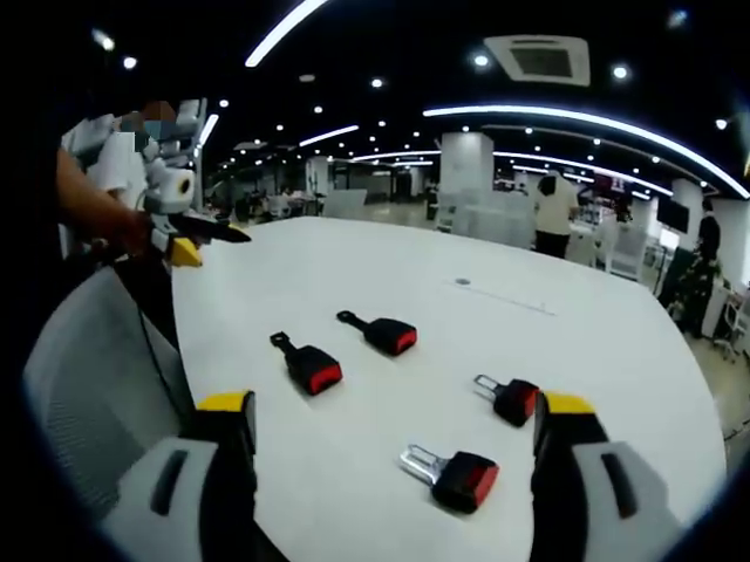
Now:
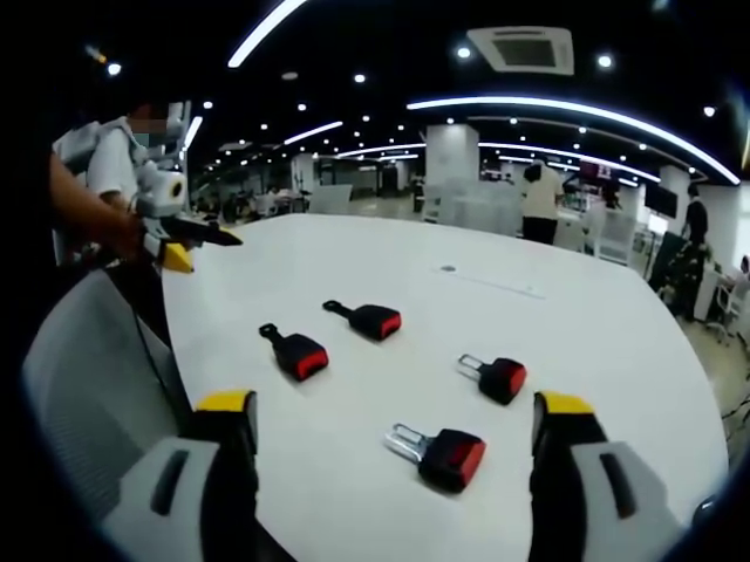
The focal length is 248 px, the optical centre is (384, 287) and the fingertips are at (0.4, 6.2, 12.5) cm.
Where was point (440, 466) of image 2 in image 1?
[453, 489]
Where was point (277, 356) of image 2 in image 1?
[289, 367]
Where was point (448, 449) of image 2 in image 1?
[462, 472]
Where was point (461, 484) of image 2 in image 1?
[473, 506]
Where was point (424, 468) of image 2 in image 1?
[438, 491]
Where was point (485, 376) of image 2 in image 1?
[500, 397]
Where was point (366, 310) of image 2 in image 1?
[381, 324]
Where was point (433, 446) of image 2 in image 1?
[447, 469]
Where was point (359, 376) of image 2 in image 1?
[373, 392]
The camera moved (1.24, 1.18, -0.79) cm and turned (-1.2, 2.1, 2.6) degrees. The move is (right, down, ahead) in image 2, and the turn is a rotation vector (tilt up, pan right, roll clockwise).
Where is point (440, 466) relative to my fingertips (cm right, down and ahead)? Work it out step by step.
Same point in image 1: (453, 489)
Lens distortion: too large to triangulate
Depth: about 15.3 cm
Right of the camera: about 4.4 cm
Down from the camera: about 14.1 cm
From the fingertips = (right, down, depth) - fingertips = (4.4, 14.1, 15.3) - (0.4, 6.2, 12.5) = (4.0, 7.9, 2.8) cm
Would closing now pinch that exact spot? no
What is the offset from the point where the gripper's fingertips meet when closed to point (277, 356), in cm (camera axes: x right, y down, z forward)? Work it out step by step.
Same point in image 1: (289, 367)
Lens distortion: too large to triangulate
Depth: about 29.7 cm
Right of the camera: about -14.2 cm
Down from the camera: about 9.2 cm
From the fingertips = (right, down, depth) - fingertips = (-14.2, 9.2, 29.7) - (0.4, 6.2, 12.5) = (-14.6, 3.0, 17.2) cm
Would closing now pinch that exact spot? no
